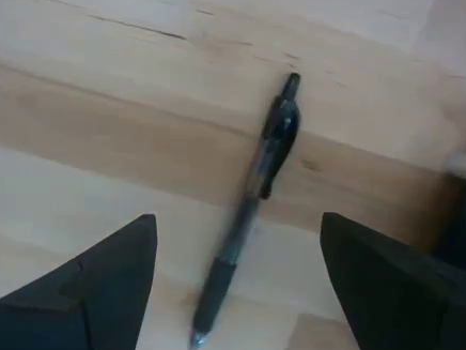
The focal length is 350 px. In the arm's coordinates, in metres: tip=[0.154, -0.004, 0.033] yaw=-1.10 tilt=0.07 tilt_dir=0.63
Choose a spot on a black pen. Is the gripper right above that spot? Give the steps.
Black pen: pixel (249, 209)
Spot straight below the gripper: (230, 176)
Error right in the picture ≈ 0.009 m
Error up in the picture ≈ -0.013 m
Picture right, in the arm's axes = (cos(yaw), sin(yaw)) = (cos(-1.10), sin(-1.10)) = (0.454, -0.891)
Picture up, in the arm's axes = (-sin(yaw), cos(yaw)) = (0.891, 0.454)
Move = error right × picture right + error up × picture up = 0.009 × (0.454, -0.891) + (-0.013) × (0.891, 0.454) = (-0.007, -0.014) m
New position = tip + move = (0.154, -0.004) + (-0.007, -0.014) = (0.147, -0.018) m
Distance to move = √((-0.007)² + (-0.014)²) = 0.016 m
Lined up (within 0.02 m)? 0.016 < 0.02, so yes
